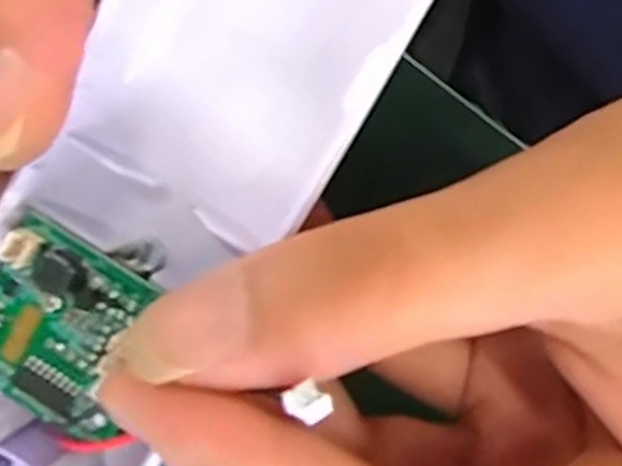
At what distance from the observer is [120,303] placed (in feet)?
0.385

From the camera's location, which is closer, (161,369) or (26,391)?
(161,369)

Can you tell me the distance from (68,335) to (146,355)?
24 mm

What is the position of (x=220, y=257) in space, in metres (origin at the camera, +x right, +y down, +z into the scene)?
(-0.015, 0.004, 0.124)

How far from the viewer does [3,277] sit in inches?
4.76

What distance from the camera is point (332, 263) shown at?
0.324 feet

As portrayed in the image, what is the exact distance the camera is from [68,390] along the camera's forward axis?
120mm

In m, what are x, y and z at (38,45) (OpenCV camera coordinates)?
(-0.038, -0.027, 0.106)

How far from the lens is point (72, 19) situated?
0.356ft

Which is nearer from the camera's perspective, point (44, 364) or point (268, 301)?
point (268, 301)

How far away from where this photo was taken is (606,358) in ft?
0.319

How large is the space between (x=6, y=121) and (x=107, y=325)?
1.35 inches

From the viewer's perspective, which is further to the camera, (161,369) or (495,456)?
(495,456)

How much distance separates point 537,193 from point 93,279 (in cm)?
6.9

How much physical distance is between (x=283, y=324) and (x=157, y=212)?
0.040 meters

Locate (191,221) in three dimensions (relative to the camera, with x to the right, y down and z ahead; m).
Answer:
(-0.020, -0.002, 0.125)

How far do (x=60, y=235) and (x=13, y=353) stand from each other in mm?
21

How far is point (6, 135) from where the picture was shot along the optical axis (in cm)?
10.5

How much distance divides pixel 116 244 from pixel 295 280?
4.1cm

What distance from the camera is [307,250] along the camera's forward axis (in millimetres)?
102

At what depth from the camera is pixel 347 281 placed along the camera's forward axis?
3.79 inches
